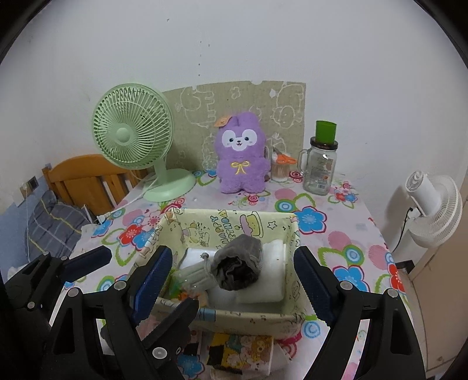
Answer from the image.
Prompt: Suppose the grey pouch and the purple plush were shifted, keeping their distances from the camera, so it looked straight through both. Which would be in front, the grey pouch or the purple plush?
Response: The grey pouch.

Prompt: Would a depth camera at this viewpoint give the grey pouch a greater depth reading than the purple plush?
Response: No.

Prompt: If the photo were flipped upside down, which of the purple plush or the grey pouch would end up nearer the bottom edge?
Response: The purple plush.

